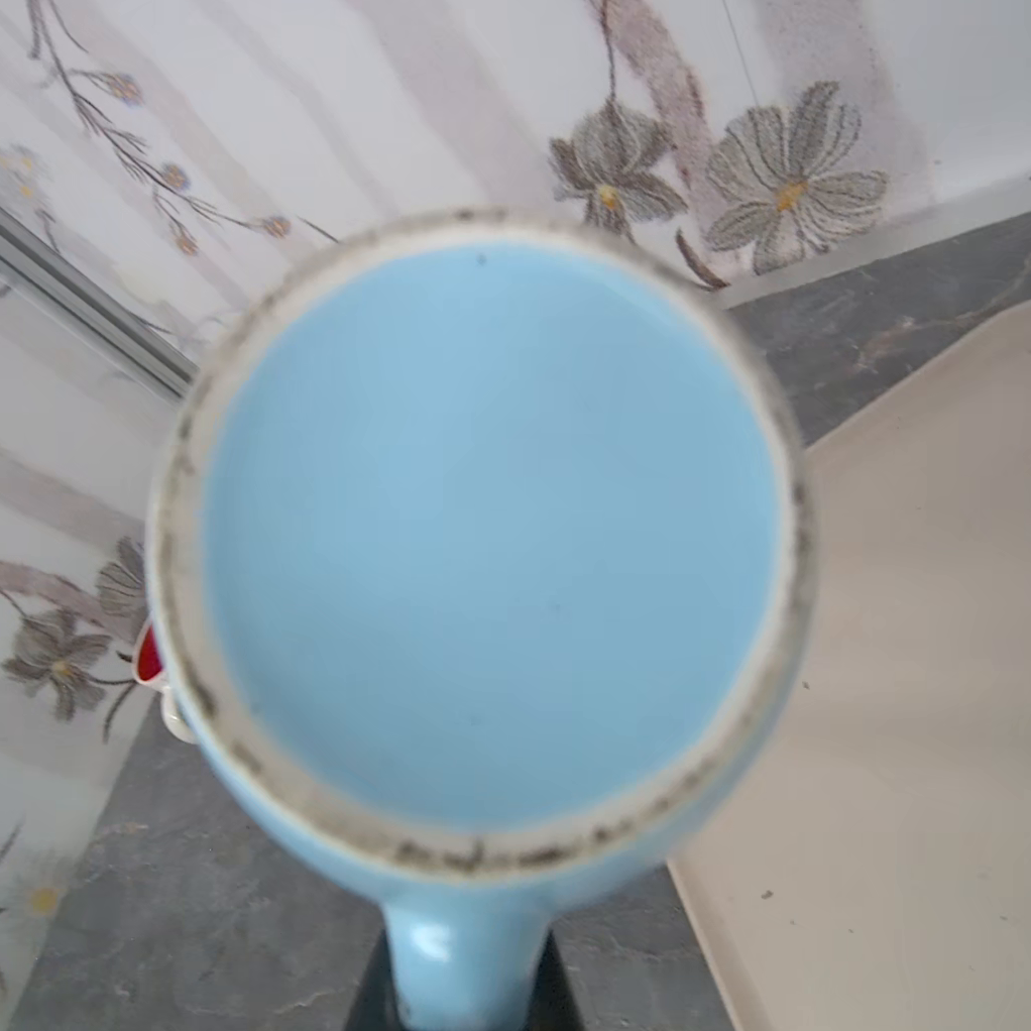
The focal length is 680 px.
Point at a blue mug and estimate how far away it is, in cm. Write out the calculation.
Pixel: (479, 554)
Endpoints: (288, 848), (670, 274)
Size in pixels = √((670 - 288)² + (848 - 274)²) = 689 px
Actual size ≈ 5.6 cm
Depth = focal length · actual size / size in pixels = 680 · 5.6 / 689 = 5.5 cm
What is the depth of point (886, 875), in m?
0.248
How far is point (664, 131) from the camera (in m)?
0.403
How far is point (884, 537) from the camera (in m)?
0.303
